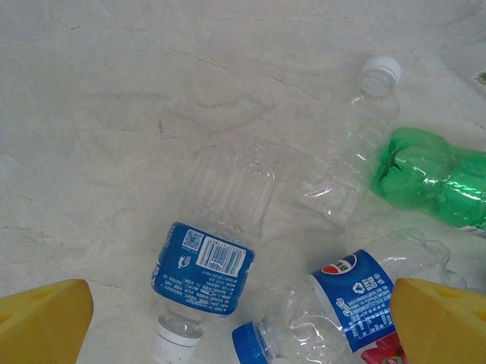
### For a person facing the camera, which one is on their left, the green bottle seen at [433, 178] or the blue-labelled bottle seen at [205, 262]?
the green bottle

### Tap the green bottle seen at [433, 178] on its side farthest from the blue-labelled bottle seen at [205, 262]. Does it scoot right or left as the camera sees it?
left

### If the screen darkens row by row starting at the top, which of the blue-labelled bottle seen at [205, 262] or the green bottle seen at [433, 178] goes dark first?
the green bottle

